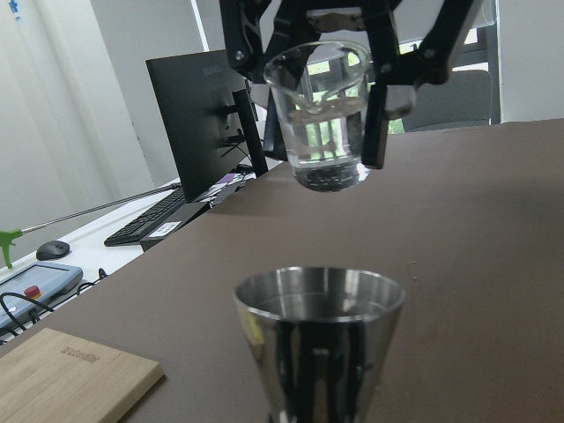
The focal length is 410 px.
How far back from the lens is the point at (39, 40) in millimeters? Just the number. Answer: 2205
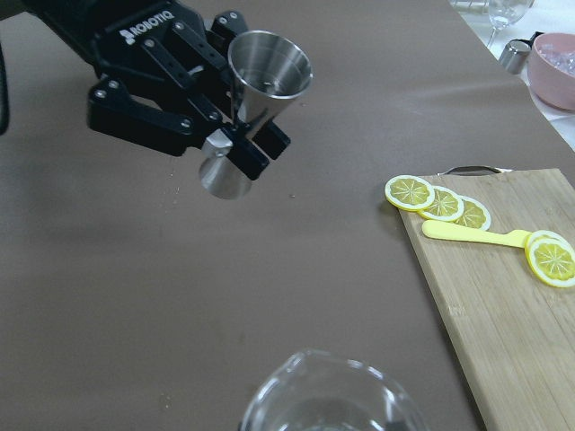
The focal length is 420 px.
How far back from the lens is the point at (386, 18) in millimeters? Just the number. Answer: 840
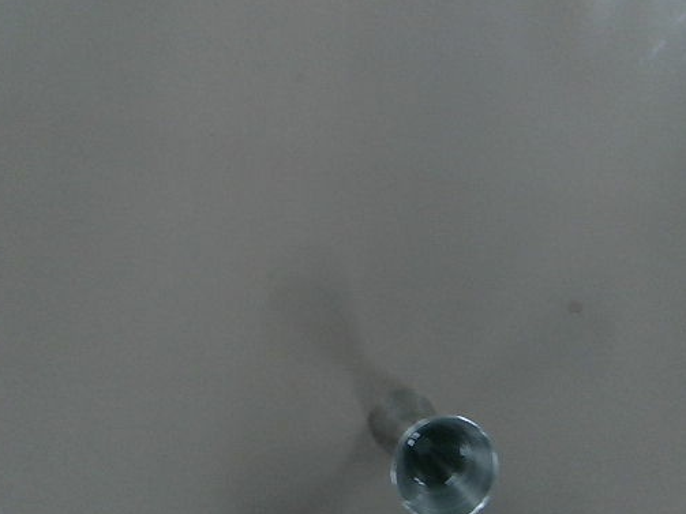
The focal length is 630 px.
How far back from the lens is the point at (598, 228) in millimeters? Just the number. Answer: 409
